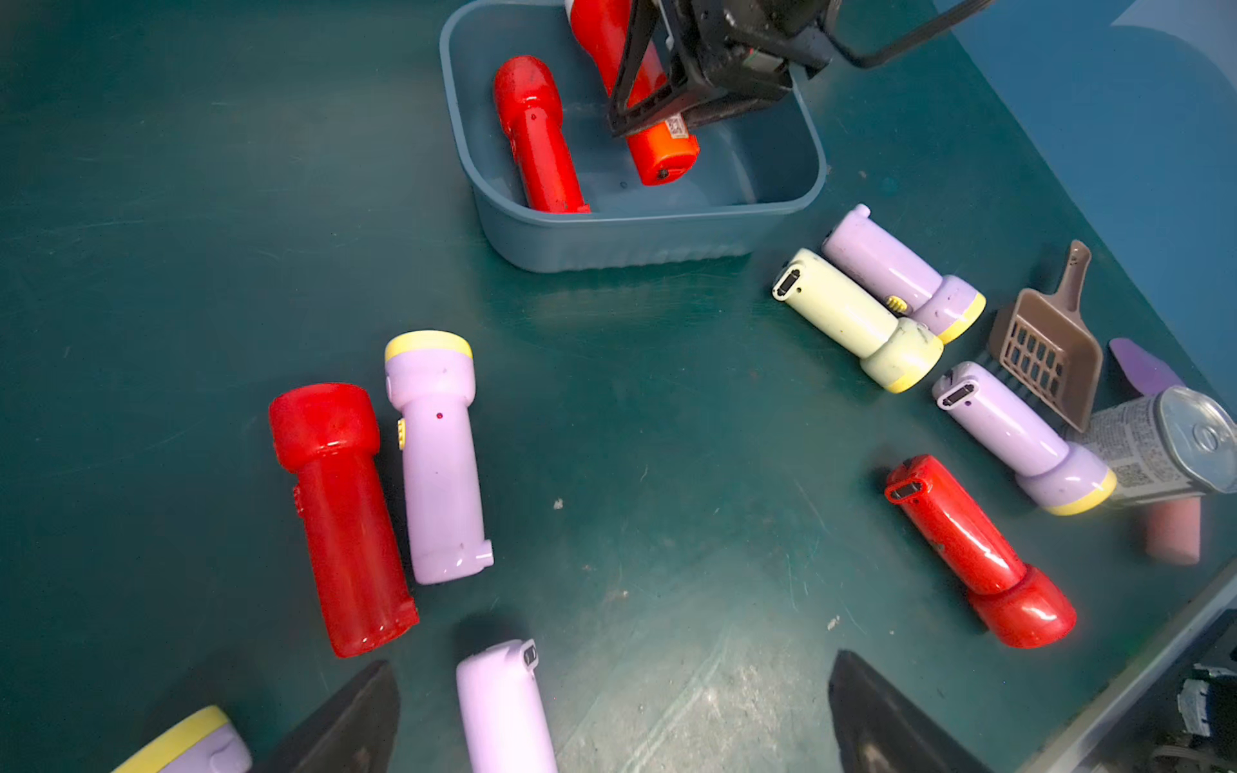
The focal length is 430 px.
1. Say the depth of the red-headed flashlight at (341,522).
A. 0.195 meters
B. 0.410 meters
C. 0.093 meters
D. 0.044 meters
A
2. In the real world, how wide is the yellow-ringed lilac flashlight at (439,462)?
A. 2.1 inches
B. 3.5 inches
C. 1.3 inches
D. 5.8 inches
C
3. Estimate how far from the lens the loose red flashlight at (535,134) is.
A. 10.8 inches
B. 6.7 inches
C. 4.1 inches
A
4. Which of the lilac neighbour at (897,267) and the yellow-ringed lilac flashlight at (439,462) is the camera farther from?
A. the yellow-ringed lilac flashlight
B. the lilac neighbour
B
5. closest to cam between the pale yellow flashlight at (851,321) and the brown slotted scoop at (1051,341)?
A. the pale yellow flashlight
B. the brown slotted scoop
A
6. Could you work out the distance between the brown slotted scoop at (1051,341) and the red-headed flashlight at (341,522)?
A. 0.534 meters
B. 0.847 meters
A
